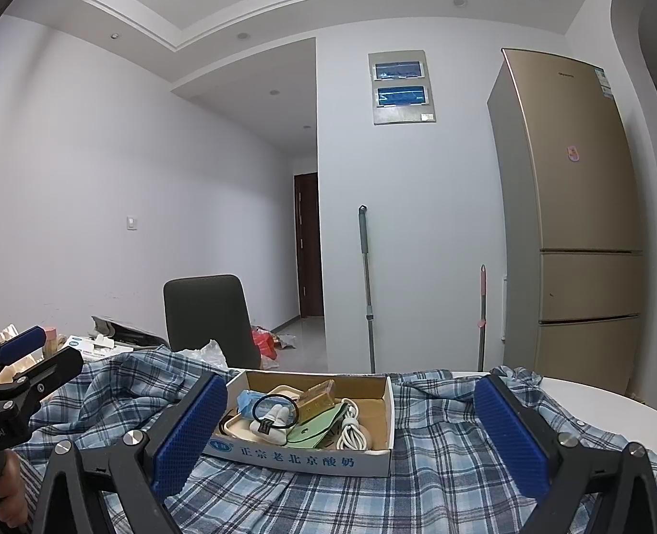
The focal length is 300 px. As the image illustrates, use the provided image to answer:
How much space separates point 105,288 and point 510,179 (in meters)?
2.287

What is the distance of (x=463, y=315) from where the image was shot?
1.342 m

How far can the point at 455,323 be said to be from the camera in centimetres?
135.6

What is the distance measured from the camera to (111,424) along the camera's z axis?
28.4 cm

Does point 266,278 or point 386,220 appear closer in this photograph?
point 386,220

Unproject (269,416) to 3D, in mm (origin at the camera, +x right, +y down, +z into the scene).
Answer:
(-75, 180, 322)

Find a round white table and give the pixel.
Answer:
[638, 424]

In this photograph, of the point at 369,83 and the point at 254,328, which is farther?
the point at 254,328

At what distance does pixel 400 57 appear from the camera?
1362mm

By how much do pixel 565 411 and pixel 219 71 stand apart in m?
2.589

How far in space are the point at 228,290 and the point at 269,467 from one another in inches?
38.34

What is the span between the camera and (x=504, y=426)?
0.235 feet

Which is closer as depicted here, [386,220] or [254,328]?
[386,220]

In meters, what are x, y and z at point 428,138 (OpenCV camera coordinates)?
(0.502, -0.673, 1.361)

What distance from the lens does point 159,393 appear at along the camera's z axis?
0.384 m

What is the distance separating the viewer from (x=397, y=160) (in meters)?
1.417

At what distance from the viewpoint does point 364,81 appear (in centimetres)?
143.8

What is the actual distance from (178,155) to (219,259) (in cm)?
106.2
